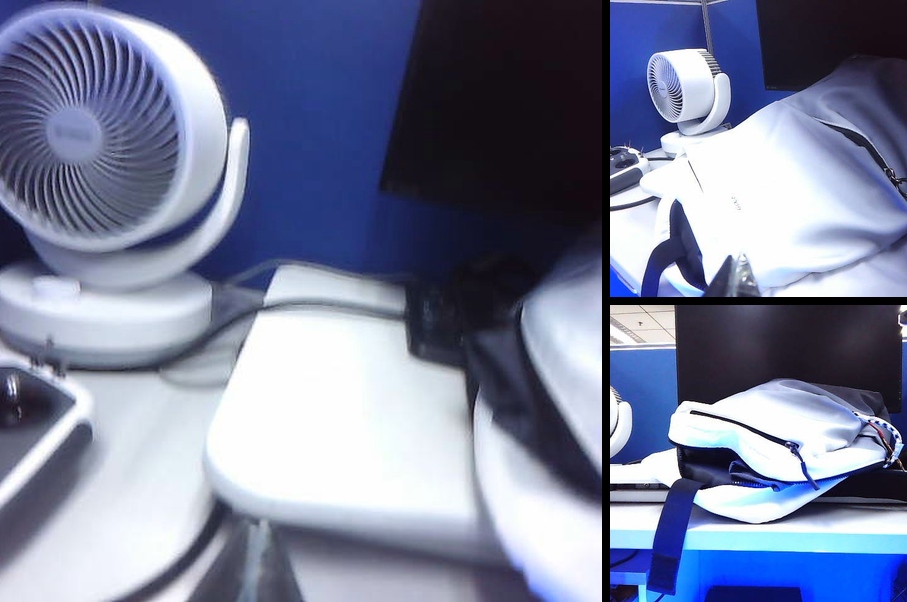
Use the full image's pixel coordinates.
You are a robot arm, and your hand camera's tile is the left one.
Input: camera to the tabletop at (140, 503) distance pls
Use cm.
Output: Maybe 36.2 cm.
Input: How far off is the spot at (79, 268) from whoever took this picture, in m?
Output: I'd say 0.535 m.
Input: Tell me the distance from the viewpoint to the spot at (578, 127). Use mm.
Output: 540 mm, roughly.
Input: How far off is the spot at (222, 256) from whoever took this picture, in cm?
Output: It's roughly 76.4 cm from the lens.
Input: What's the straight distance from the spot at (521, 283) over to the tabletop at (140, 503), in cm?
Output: Around 42.5 cm, point to point.
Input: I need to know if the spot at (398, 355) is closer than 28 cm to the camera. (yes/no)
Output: No
